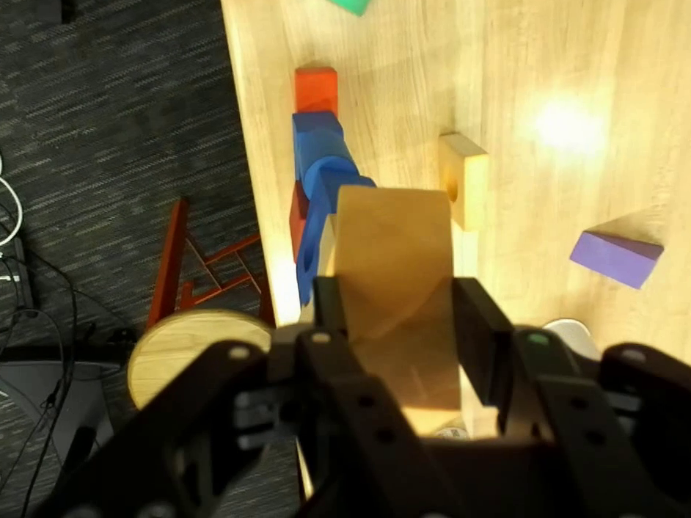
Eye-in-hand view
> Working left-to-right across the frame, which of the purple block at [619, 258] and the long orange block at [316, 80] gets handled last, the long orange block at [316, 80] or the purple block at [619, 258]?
the purple block
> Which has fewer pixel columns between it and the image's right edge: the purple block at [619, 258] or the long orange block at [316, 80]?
the purple block
